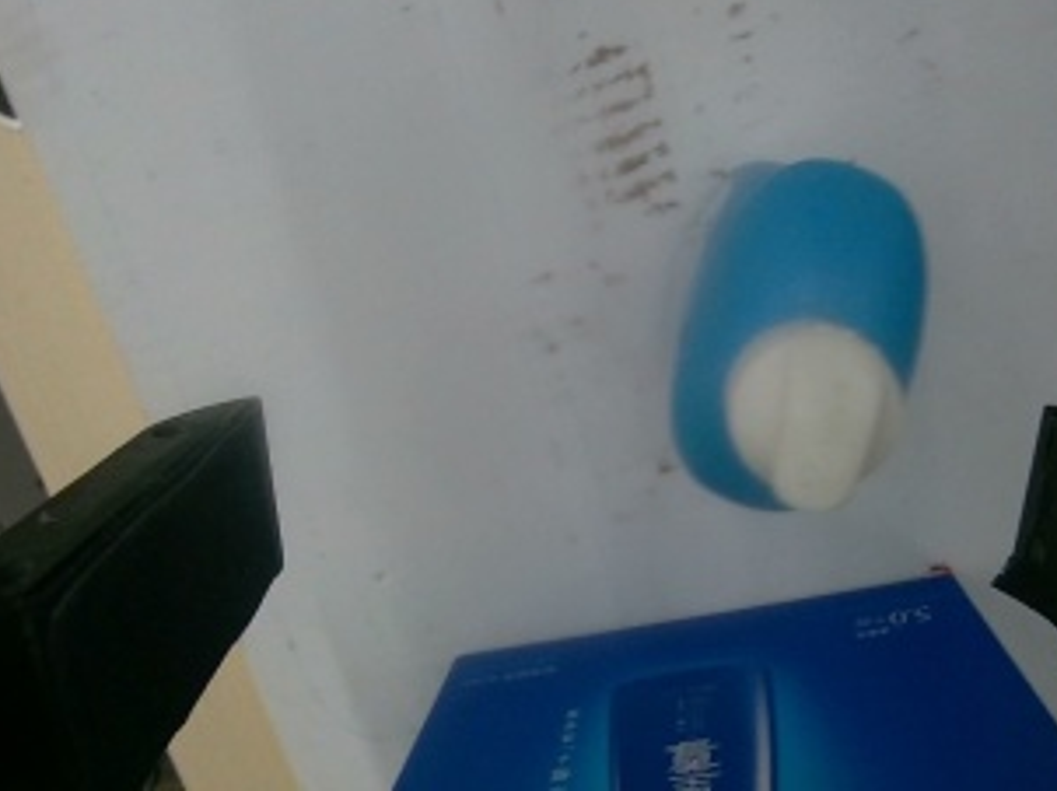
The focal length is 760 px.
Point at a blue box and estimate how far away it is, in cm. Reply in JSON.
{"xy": [848, 691], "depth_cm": 29.5}
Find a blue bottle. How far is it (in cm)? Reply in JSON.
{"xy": [796, 351], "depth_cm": 14.6}
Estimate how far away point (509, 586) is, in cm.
38.0
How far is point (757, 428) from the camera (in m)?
0.147
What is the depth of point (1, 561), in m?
0.061
